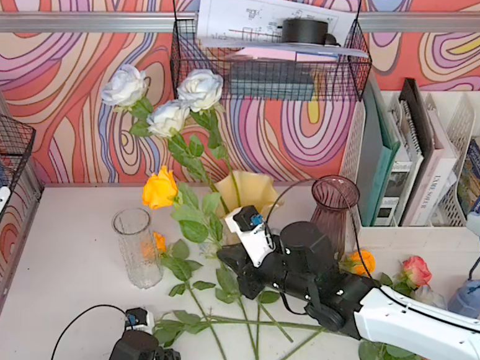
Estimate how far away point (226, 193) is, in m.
0.930
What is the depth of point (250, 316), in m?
0.978
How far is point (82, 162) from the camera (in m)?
1.214
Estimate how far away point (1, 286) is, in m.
1.084
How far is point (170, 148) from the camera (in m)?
0.834
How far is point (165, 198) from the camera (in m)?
0.763
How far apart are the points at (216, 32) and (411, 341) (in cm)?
65.8
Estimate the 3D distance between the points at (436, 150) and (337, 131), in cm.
32.3
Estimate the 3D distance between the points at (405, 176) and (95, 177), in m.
0.796
